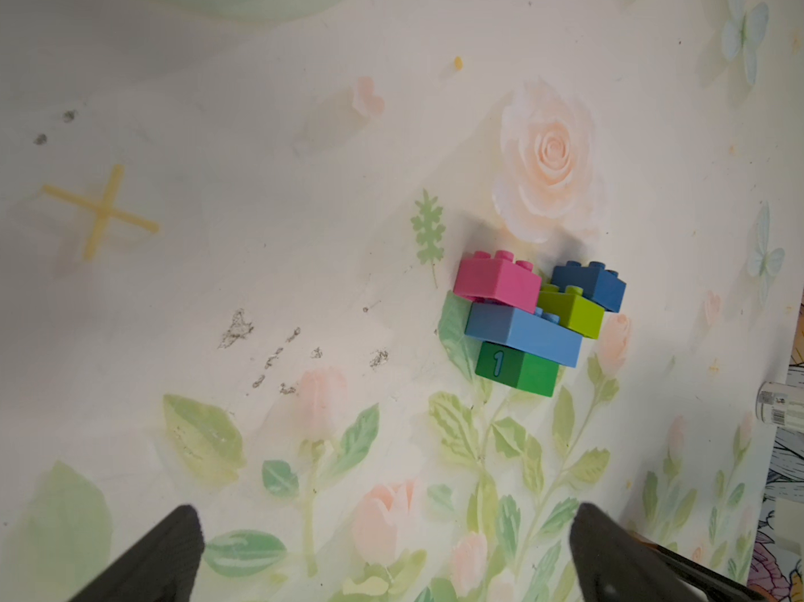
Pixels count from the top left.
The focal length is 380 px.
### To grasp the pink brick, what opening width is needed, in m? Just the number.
0.025

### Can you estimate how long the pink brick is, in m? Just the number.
0.043

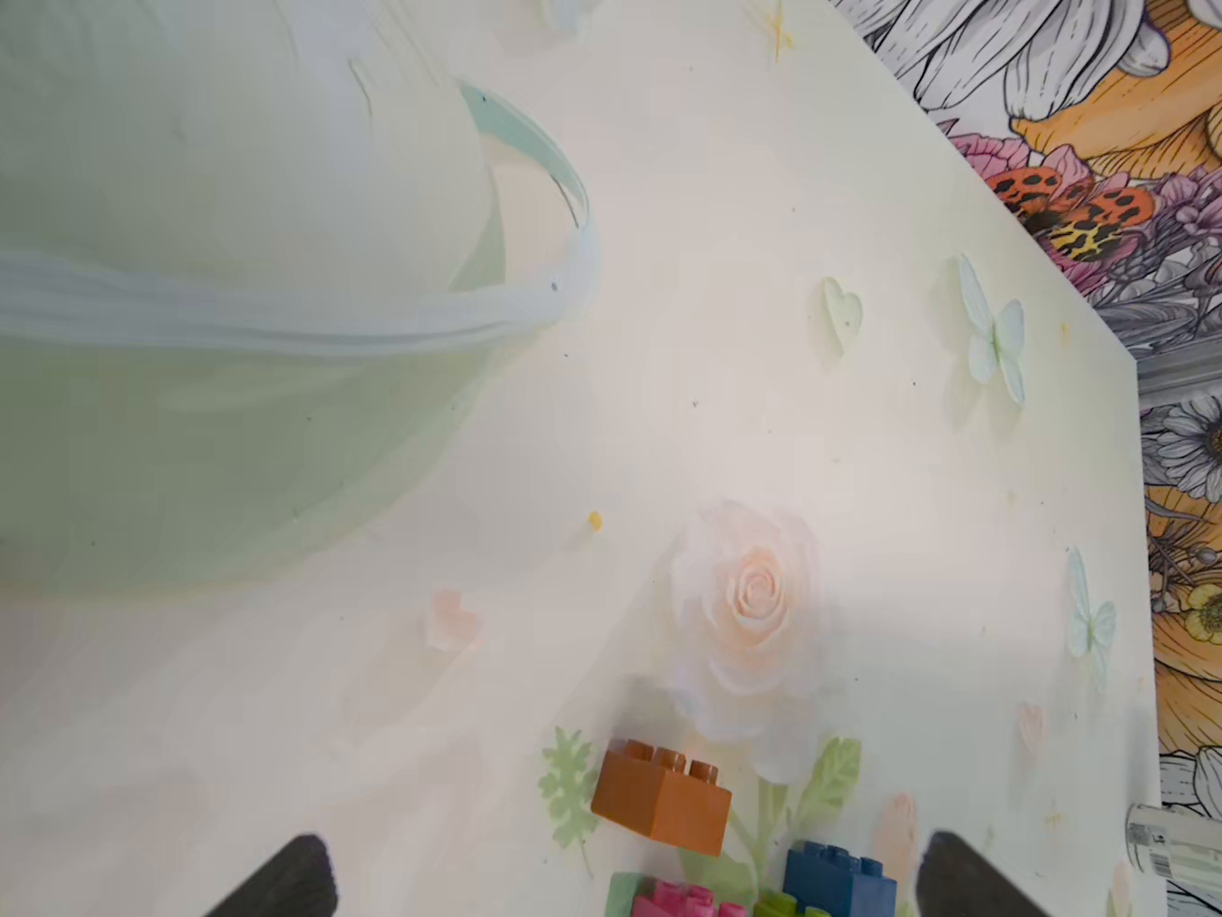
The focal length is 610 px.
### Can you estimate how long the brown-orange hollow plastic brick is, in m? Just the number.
0.044

